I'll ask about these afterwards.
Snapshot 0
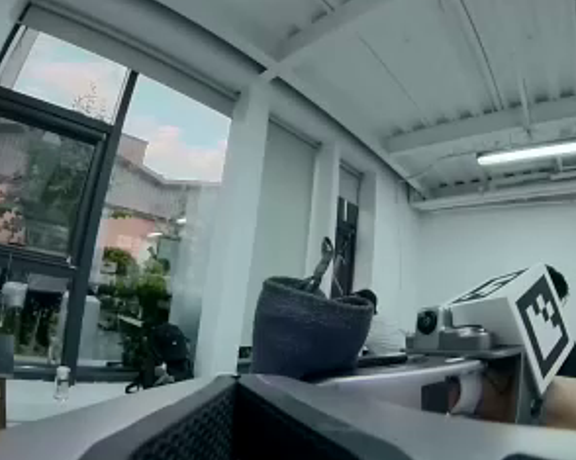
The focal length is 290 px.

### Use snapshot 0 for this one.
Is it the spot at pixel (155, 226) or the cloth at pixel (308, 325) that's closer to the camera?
the cloth at pixel (308, 325)

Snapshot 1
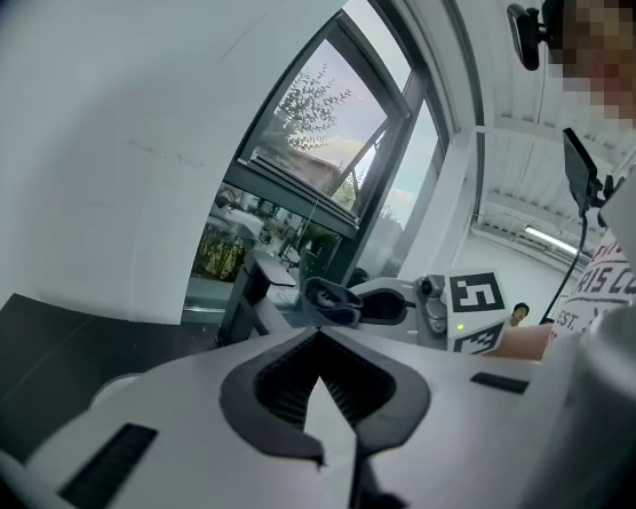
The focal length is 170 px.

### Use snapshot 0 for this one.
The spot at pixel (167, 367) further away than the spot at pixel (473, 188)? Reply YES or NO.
NO

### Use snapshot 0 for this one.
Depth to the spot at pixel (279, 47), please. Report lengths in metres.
2.02 metres

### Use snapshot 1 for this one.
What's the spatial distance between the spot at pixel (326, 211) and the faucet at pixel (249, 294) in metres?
0.59 metres

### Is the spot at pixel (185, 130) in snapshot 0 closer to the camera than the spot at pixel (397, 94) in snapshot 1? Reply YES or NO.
NO

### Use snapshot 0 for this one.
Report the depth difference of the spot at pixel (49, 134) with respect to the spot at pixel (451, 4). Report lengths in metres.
-0.22 metres

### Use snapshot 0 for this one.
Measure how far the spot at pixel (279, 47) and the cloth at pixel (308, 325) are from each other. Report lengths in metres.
2.35 metres

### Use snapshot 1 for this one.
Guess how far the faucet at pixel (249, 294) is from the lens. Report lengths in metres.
0.25 metres

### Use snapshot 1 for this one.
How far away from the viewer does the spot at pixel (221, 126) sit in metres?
0.20 metres

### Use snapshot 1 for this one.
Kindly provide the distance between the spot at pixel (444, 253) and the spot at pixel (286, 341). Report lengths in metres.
2.63 metres

